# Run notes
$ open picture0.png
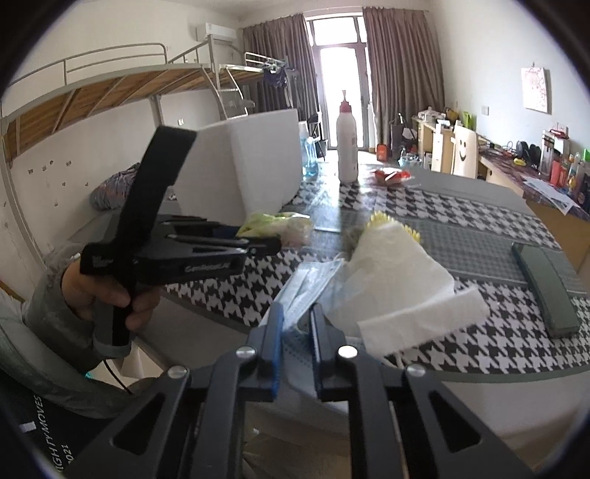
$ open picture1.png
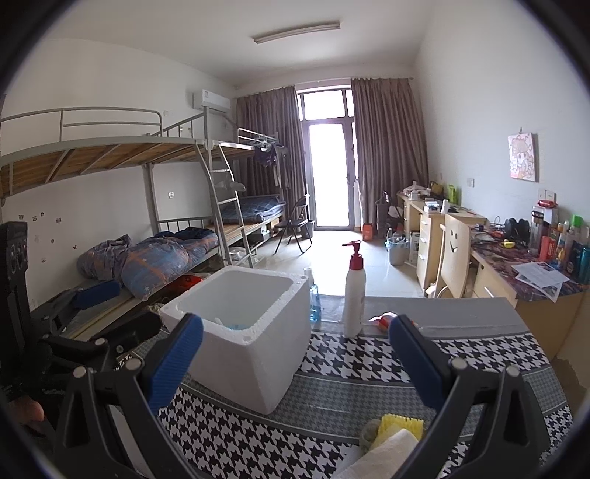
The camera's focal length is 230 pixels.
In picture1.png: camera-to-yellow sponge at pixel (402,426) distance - 199 mm
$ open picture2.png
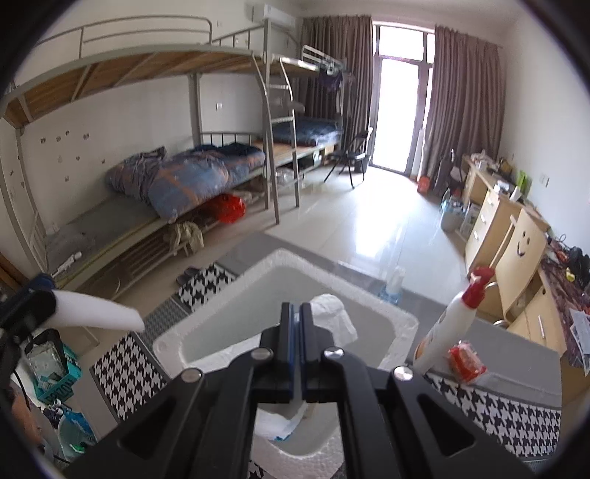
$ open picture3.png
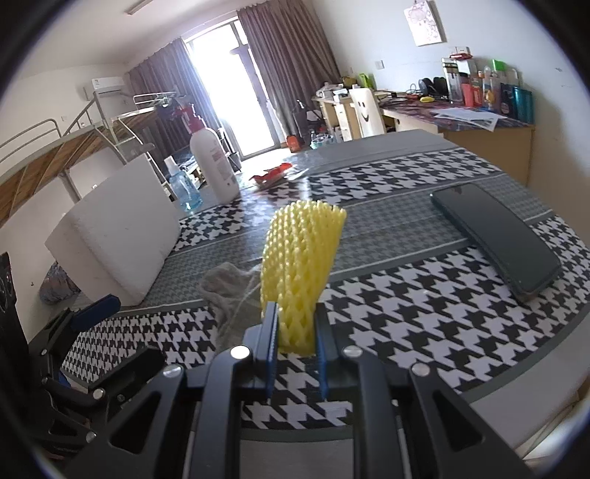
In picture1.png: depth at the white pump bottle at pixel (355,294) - 402 mm
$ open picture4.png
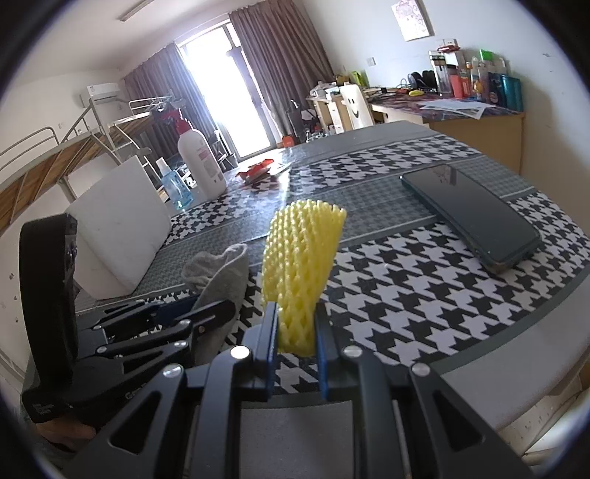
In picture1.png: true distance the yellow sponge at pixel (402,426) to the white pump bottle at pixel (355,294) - 250 mm
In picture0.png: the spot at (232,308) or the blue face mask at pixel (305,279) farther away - the spot at (232,308)
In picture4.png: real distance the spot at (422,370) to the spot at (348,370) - 27 mm
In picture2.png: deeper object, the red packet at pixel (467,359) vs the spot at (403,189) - the spot at (403,189)
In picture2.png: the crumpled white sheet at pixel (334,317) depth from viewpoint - 129 mm
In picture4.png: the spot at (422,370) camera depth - 61 mm
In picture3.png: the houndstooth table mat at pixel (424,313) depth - 138 mm
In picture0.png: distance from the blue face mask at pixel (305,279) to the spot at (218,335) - 104 mm
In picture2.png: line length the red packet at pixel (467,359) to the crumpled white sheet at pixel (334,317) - 327 mm
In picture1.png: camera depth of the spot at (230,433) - 238 mm
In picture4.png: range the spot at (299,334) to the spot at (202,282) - 134 mm
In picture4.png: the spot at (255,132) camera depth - 3461 mm
